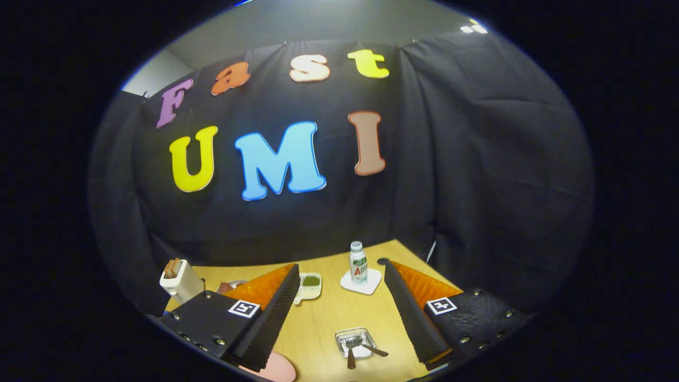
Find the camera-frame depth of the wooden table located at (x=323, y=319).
14.1 in.
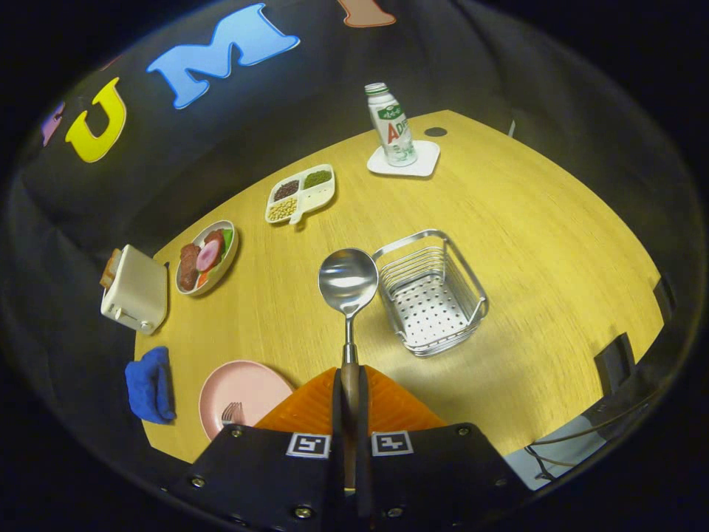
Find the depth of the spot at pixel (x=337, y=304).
6.3 in.
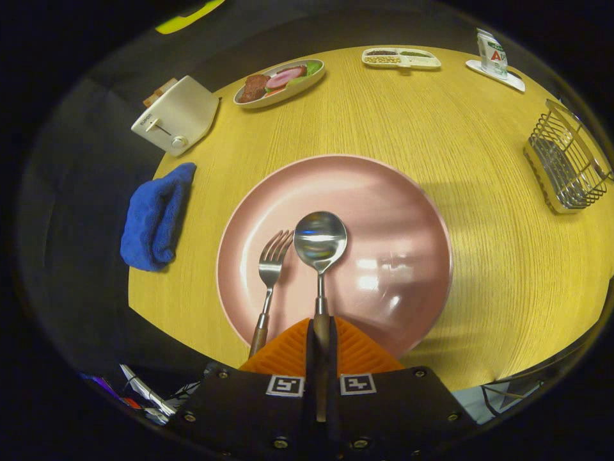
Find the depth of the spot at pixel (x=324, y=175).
7.5 in.
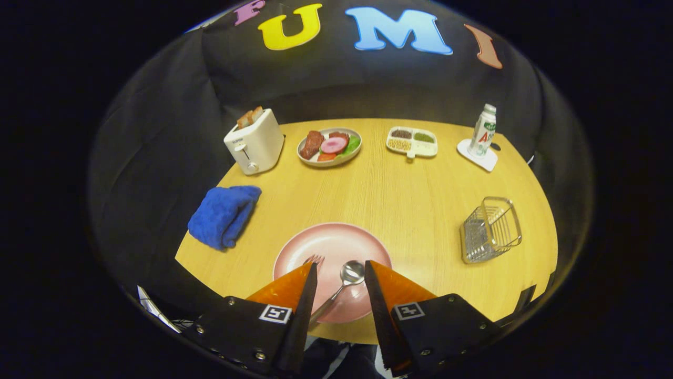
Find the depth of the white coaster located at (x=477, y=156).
14.8 in.
